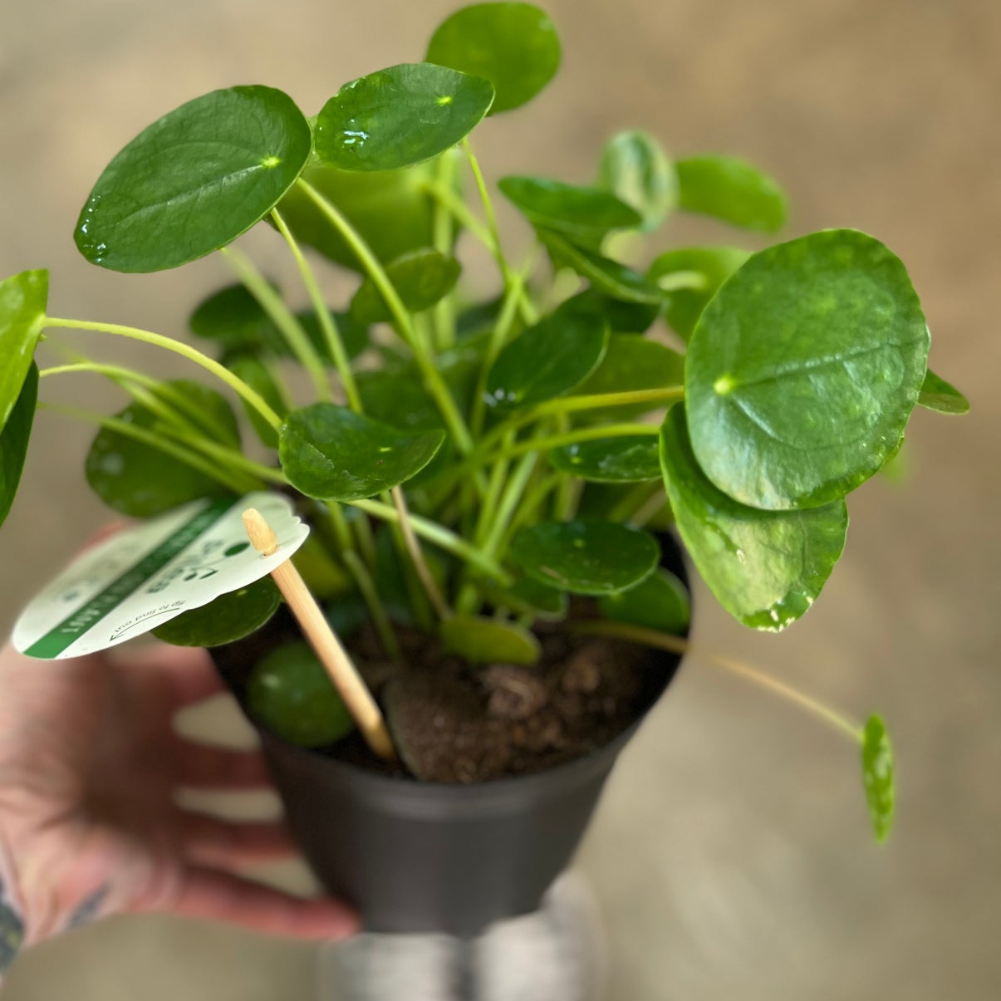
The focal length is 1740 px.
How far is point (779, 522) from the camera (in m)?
0.445
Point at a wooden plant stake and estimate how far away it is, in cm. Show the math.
Location: (323, 640)
Opposite edges: (246, 509), (393, 762)
Apparent span = sqrt((393 - 246)^2 + (762 - 509)^2) = 293 px
Actual span: about 8.4 cm
Distance = focal length * actual span / apparent span = 1740 * 8.4 / 293 = 49.9 cm
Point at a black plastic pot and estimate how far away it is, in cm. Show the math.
Location: (441, 823)
Opposite edges: (297, 842), (595, 804)
Apparent span = sqrt((595 - 297)^2 + (842 - 804)^2) = 300 px
Actual span: about 10.6 cm
Distance = focal length * actual span / apparent span = 1740 * 10.6 / 300 = 61.5 cm
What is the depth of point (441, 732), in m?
0.581
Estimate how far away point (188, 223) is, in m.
0.423
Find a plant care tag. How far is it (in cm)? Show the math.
Location: (154, 576)
Opposite edges: (14, 640), (292, 512)
Apparent span = sqrt((292 - 14)^2 + (640 - 512)^2) = 306 px
Actual span: about 8.7 cm
Distance = focal length * actual span / apparent span = 1740 * 8.7 / 306 = 49.5 cm
